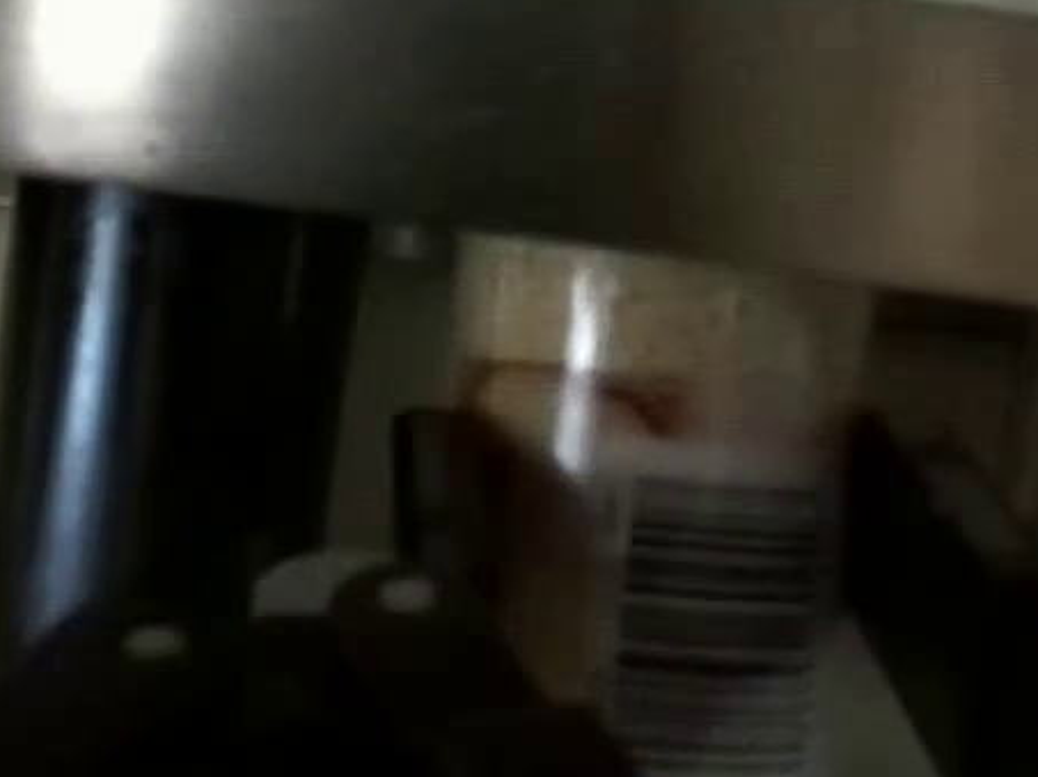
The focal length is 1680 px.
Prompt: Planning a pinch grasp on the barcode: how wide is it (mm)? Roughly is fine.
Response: 19

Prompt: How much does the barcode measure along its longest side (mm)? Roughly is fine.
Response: 28

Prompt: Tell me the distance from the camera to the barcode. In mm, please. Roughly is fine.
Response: 160

